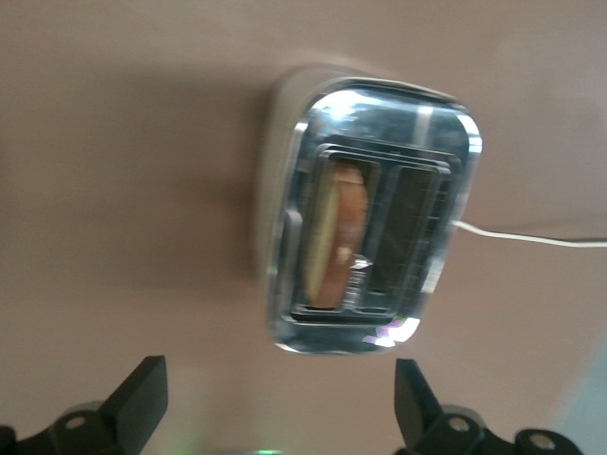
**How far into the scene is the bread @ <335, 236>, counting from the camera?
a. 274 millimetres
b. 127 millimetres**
a.

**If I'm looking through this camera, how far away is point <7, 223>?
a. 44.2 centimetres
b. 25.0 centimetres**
a.

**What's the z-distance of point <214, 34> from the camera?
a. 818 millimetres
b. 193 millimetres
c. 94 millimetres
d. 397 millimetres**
d.

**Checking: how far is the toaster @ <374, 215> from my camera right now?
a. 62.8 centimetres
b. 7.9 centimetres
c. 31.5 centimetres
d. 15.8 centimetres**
c.

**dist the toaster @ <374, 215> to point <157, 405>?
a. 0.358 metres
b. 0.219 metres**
b.

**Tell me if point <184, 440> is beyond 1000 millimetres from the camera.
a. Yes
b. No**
b.

